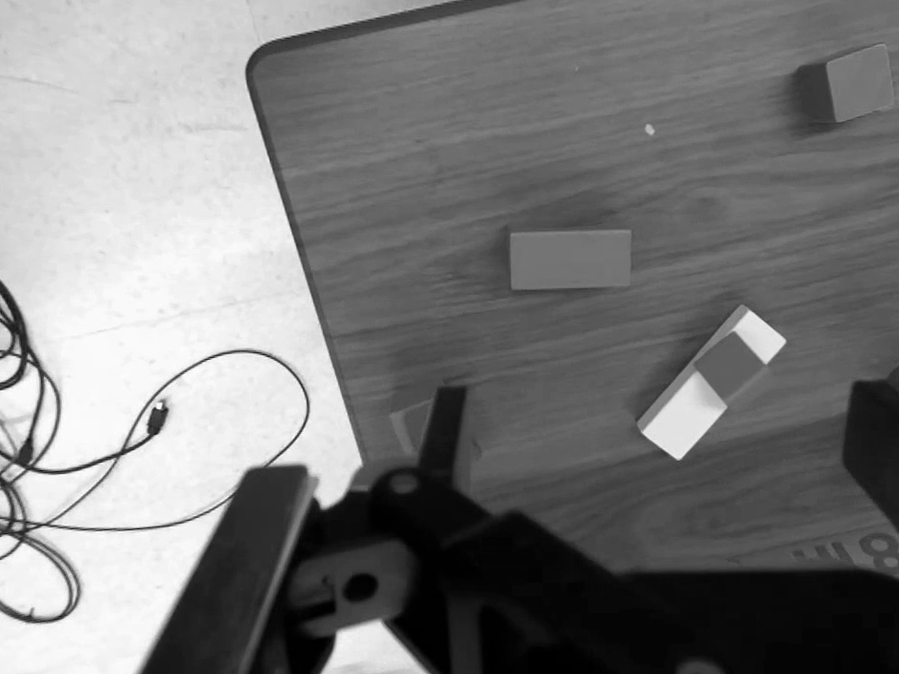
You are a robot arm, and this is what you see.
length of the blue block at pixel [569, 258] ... 6.4 centimetres.
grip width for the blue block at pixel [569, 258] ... 3.2 centimetres.
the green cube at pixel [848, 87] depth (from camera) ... 34.2 centimetres.
